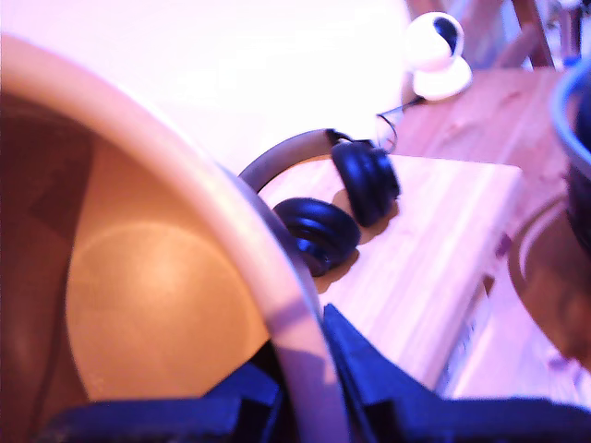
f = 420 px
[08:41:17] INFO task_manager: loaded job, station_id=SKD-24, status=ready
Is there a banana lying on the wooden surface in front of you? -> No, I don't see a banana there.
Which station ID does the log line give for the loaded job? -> The log line gives the station ID as SKD-24.
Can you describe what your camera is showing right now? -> My gripper is at the rim of a large round container with an orange-brown inside, and beyond it are black headphones on a pale wooden board, a white rounded device and part of another dark container on the right.
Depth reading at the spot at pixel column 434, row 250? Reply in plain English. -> In camera coordinates, the spot at pixel column 434, row 250 has a depth of 31.6 cm.
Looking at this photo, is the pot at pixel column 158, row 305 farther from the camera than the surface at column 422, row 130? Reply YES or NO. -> NO
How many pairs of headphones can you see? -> One pair.
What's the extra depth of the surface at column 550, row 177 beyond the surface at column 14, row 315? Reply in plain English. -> The camera's distance to the surface at column 550, row 177 is greater than its distance to the surface at column 14, row 315 by 31.4 cm.
